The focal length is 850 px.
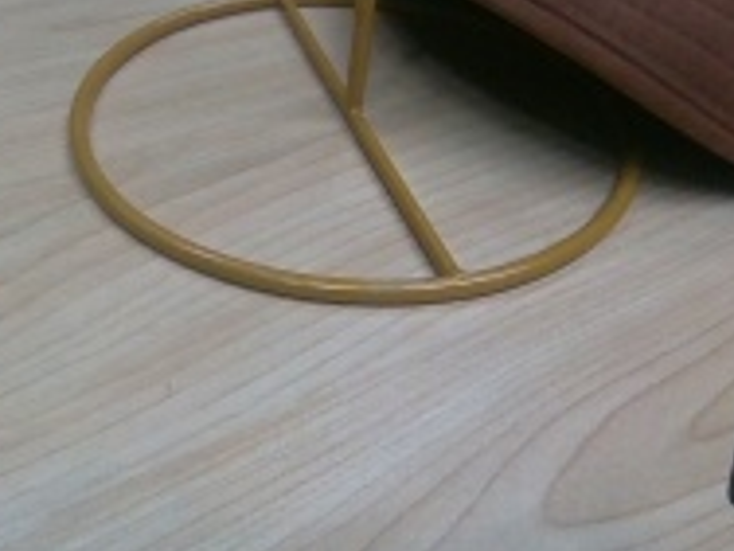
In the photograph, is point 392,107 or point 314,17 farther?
point 314,17

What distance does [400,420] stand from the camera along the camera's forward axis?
0.169m

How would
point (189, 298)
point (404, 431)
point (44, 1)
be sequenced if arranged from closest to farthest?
point (404, 431) → point (189, 298) → point (44, 1)

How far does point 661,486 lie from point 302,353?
0.242 feet

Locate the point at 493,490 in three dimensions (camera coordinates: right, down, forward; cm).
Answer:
(2.3, 4.0, 15.8)

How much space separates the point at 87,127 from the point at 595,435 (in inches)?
6.13

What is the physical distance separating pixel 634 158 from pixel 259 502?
0.152 metres

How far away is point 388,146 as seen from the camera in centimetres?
24.3

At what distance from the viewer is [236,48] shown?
0.281 metres

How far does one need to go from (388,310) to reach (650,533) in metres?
0.070

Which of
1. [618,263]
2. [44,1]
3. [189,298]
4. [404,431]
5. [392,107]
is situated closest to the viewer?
[404,431]

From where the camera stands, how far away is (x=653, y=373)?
0.186m

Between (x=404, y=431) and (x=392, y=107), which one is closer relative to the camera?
(x=404, y=431)

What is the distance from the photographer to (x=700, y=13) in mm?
227

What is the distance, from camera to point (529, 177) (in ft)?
0.779

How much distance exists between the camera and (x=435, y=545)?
0.486 feet

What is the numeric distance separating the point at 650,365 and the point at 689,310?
2.3cm

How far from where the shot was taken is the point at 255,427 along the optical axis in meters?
0.163

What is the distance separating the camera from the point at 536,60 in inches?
11.37

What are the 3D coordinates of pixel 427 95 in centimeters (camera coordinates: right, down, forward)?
(1.8, -5.5, 26.6)

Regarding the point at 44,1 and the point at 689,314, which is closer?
the point at 689,314

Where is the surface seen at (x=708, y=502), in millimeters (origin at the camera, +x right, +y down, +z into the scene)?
(62, 42, 162)

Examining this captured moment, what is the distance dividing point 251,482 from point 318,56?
16.1cm
